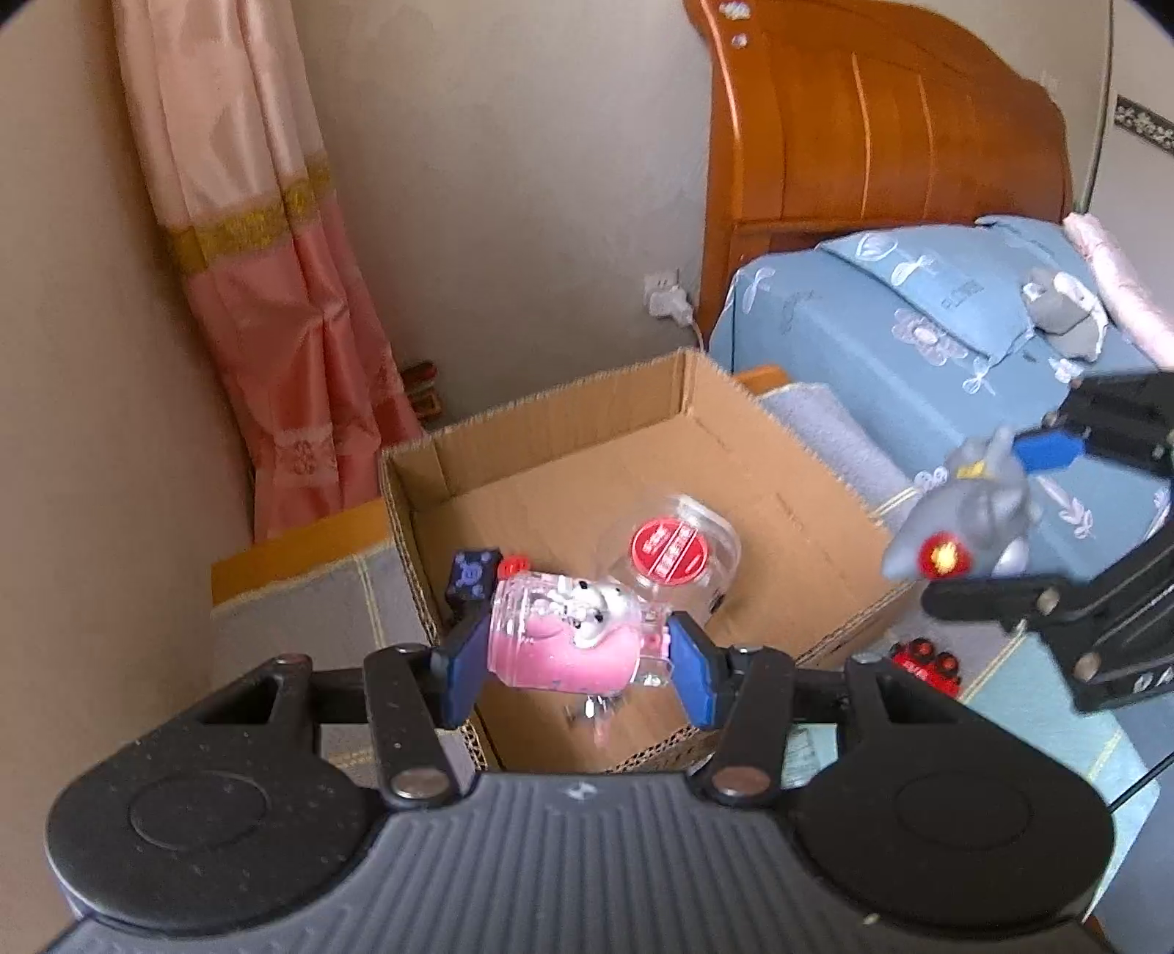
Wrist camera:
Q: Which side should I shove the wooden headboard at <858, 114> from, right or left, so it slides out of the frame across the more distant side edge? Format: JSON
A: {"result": "right"}
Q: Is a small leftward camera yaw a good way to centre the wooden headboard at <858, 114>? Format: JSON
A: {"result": "no"}
